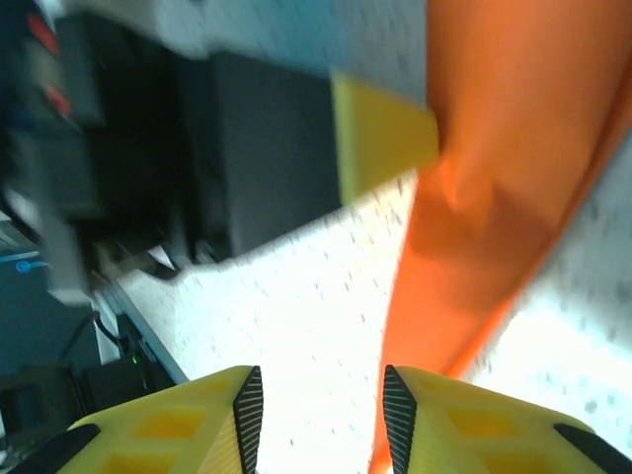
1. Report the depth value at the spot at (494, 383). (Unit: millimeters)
Close to 126 millimeters.
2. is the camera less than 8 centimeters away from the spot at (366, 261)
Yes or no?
No.
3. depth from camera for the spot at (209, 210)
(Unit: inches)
It's 4.6 inches away.
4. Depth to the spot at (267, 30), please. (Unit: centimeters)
About 17.7 centimeters.
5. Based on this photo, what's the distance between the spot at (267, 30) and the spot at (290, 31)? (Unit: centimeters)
Best guess: 1.8 centimeters.
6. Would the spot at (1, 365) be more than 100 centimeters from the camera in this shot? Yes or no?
No.
